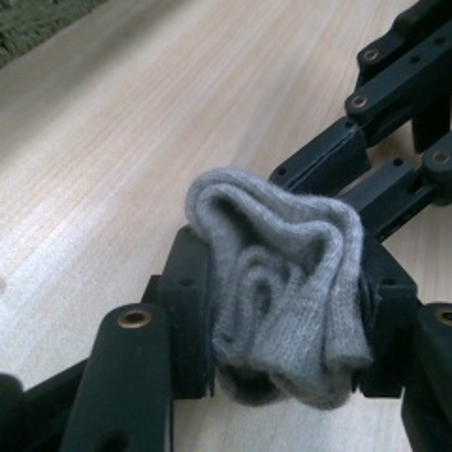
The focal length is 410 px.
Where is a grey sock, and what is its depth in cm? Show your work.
Pixel: (283, 236)
Opposite edges: (272, 185), (285, 392)
Apparent size = √((285 − 272)² + (392 − 185)²) = 207 px
Physical size ≈ 4.5 cm
Depth = focal length × physical size / apparent size = 410 × 4.5 / 207 = 8.9 cm
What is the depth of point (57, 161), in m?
0.13
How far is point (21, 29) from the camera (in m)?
0.14
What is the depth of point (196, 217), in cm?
9.6
